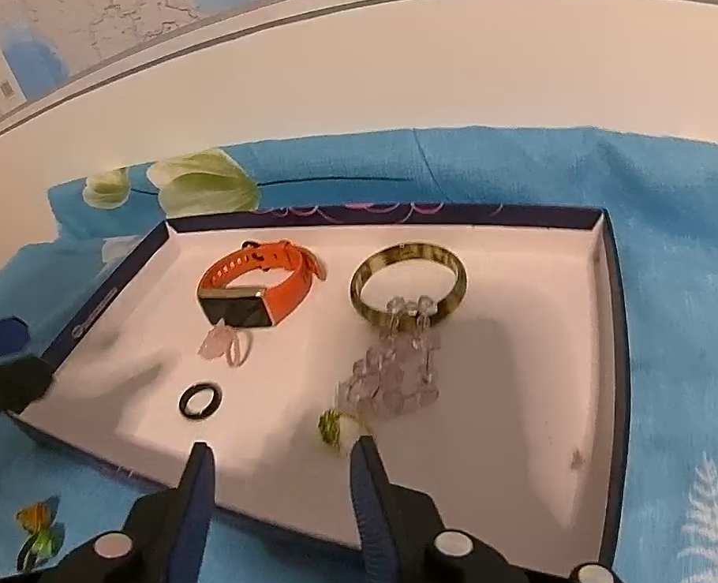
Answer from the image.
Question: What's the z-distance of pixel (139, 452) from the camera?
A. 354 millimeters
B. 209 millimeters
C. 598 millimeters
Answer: B

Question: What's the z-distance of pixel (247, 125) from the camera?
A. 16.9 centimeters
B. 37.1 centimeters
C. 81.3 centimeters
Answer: B

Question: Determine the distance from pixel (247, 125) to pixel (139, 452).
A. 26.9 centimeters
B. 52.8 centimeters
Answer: A

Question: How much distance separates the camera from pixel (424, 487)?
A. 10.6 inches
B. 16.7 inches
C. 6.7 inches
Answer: C

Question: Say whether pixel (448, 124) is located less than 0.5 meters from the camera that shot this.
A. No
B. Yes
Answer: B

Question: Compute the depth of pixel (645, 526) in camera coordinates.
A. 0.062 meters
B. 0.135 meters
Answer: B

